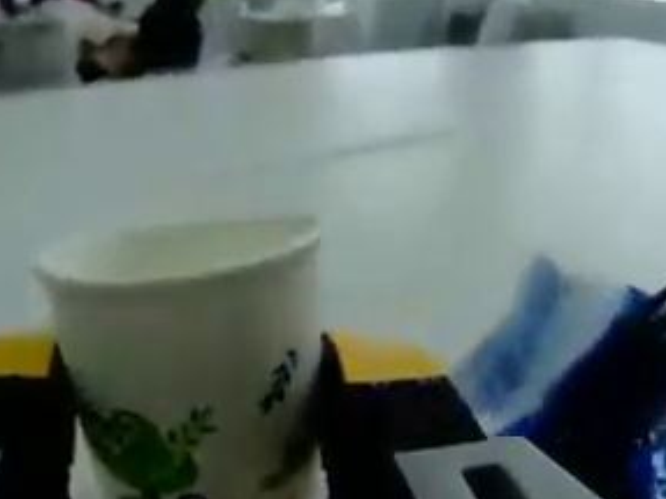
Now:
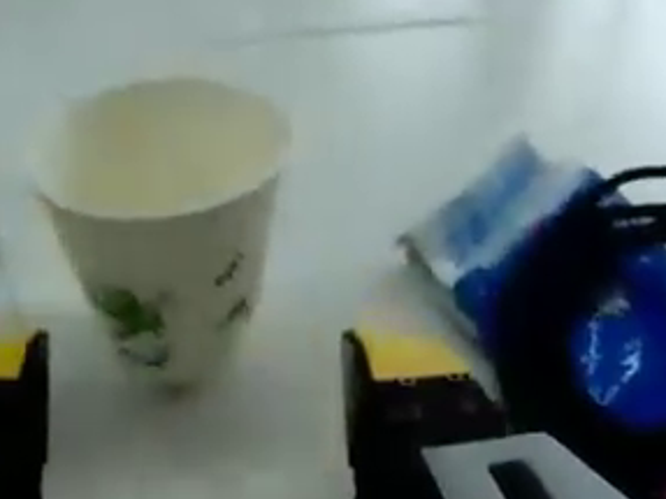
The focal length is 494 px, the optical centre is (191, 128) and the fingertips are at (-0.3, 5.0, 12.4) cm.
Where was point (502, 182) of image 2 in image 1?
[527, 311]
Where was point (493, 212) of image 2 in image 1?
[525, 349]
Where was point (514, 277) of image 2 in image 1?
[560, 414]
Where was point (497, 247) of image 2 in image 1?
[539, 388]
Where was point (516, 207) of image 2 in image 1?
[552, 339]
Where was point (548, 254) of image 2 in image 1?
[596, 384]
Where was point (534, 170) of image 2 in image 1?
[559, 290]
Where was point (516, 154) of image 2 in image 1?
[538, 277]
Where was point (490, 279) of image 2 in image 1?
[535, 423]
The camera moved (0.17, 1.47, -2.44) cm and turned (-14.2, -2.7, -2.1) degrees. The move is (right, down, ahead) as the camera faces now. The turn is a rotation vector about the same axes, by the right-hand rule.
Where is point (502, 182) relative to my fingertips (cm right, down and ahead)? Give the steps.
In image 1: (527, 311)
Lens distortion: too large to triangulate
Depth ≈ 18.1 cm
Right of the camera ≈ 13.4 cm
Down from the camera ≈ 2.3 cm
Offset = (right, down, depth) - fingertips = (13.4, 2.3, 18.1) - (-0.3, 5.0, 12.4) = (13.7, -2.7, 5.7) cm
Between the fingers? no
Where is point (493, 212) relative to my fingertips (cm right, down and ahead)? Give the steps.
In image 1: (525, 349)
Lens distortion: too large to triangulate
Depth ≈ 17.0 cm
Right of the camera ≈ 12.2 cm
Down from the camera ≈ 3.4 cm
Offset = (right, down, depth) - fingertips = (12.2, 3.4, 17.0) - (-0.3, 5.0, 12.4) = (12.5, -1.6, 4.6) cm
Between the fingers? no
